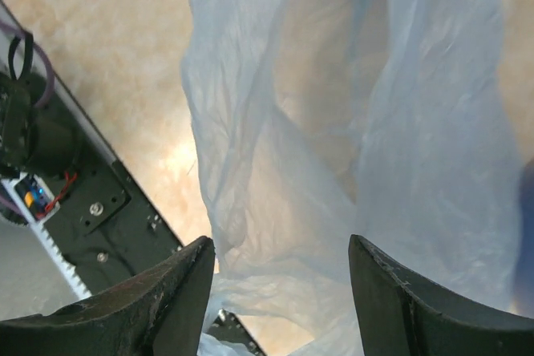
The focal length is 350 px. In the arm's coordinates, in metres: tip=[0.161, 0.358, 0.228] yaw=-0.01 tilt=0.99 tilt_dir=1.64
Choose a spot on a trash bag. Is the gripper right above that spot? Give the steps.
Trash bag: pixel (353, 132)
Where the gripper would land: (309, 239)
Offset right in the image ≈ 0.045 m
Offset up in the image ≈ 0.107 m
Image right, in the arm's axes = (cos(yaw), sin(yaw)) = (cos(-0.01), sin(-0.01)) = (1.000, -0.010)
Image up, in the arm's axes = (-sin(yaw), cos(yaw)) = (0.010, 1.000)
Move = offset right · image right + offset up · image up = 0.045 · (1.000, -0.010) + 0.107 · (0.010, 1.000) = (0.046, 0.107) m
New position = tip + move = (0.161, 0.358) + (0.046, 0.107) = (0.207, 0.465) m
Distance to move = √(0.046² + 0.107²) = 0.116 m
Lined up (within 0.02 m)? 0.116 ≥ 0.02, so no
